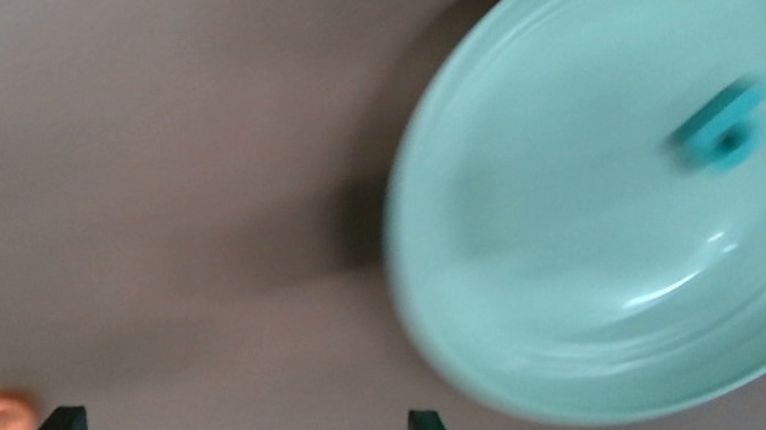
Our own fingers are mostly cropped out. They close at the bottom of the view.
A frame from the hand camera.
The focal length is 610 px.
Is the teal letter located at (716, 129) sitting left or right of the fingertips? -> right
up or down, gripper frame, gripper line to the teal letter located at (716, 129), how far
A rough figure will do. -> up by 8 centimetres
Compute the depth of the teal letter located at (716, 129) in camera coordinates. A rough figure will do. -> roughly 22 centimetres
